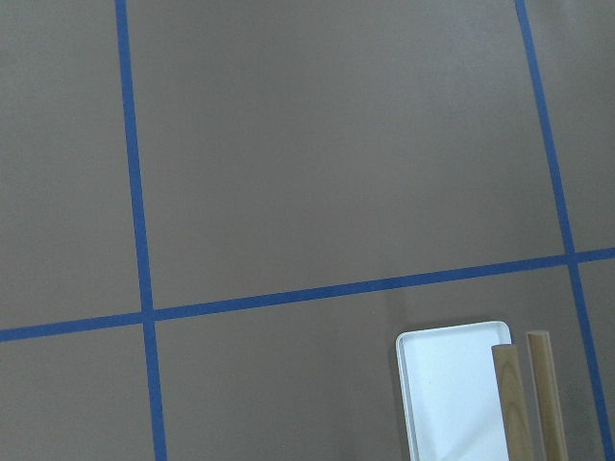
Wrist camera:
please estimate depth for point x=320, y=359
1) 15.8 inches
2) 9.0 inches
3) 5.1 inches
1)
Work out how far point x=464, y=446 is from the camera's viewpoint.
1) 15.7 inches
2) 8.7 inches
1)
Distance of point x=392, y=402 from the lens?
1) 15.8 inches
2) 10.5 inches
1)
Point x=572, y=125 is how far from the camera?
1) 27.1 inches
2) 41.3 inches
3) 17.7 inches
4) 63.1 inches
3)
